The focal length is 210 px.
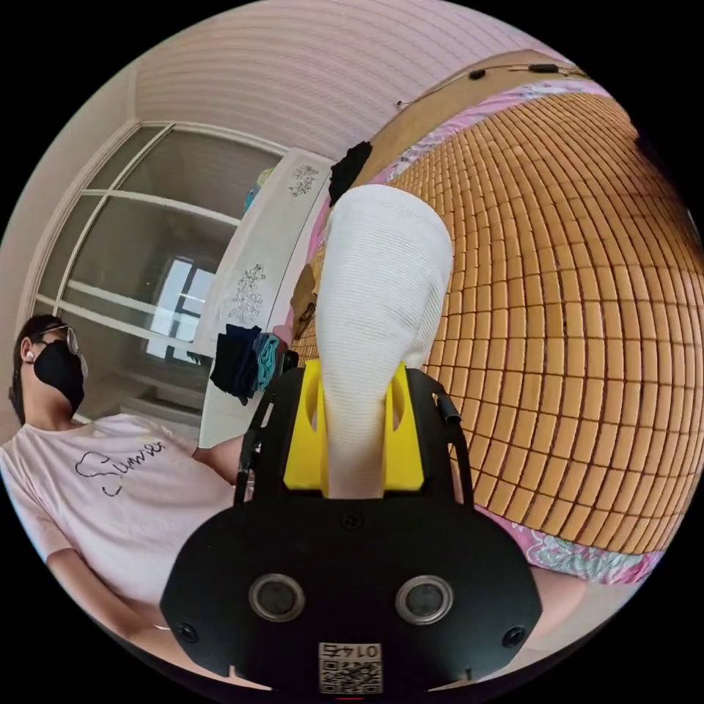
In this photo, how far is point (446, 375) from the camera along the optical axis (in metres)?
0.285

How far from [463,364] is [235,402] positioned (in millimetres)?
1545

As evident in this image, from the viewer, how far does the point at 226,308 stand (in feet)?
3.873

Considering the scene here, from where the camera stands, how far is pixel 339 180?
116.3cm

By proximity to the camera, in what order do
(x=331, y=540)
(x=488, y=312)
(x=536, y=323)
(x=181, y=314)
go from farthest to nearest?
(x=181, y=314)
(x=488, y=312)
(x=536, y=323)
(x=331, y=540)

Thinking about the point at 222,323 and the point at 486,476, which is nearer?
the point at 486,476

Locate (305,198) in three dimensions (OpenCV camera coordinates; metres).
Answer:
(-0.392, -1.306, 1.338)

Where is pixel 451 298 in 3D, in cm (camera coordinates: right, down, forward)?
(16.0, -10.2, 30.7)

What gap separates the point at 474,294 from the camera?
270mm

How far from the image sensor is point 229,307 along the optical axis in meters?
1.187

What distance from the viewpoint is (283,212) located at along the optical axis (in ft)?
4.192

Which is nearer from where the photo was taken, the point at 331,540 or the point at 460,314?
the point at 331,540

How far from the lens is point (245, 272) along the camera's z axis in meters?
1.206

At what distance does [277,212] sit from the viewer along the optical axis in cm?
125.9

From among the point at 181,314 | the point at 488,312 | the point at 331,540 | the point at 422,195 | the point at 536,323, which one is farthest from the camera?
the point at 181,314

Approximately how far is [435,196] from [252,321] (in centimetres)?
124.3

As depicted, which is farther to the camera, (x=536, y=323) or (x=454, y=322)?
(x=454, y=322)

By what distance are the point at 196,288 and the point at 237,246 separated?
1.529 feet

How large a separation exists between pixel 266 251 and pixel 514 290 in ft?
4.878

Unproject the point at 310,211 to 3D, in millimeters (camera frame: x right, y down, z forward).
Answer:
(-343, -1176, 1365)

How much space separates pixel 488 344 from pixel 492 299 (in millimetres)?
66

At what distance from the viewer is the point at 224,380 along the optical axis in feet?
2.934

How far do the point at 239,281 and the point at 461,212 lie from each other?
4.388 feet
